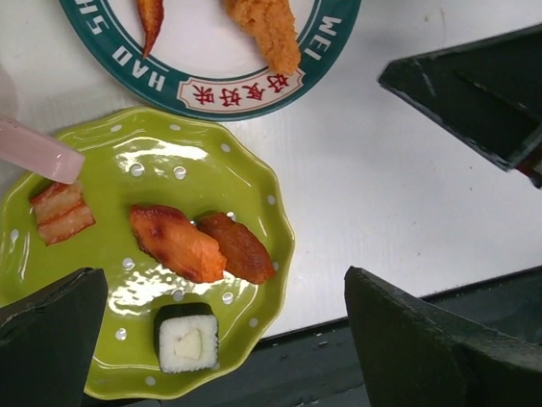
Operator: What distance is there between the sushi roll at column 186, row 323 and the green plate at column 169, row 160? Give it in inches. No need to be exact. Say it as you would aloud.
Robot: four inches
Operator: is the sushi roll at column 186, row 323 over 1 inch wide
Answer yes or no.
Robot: yes
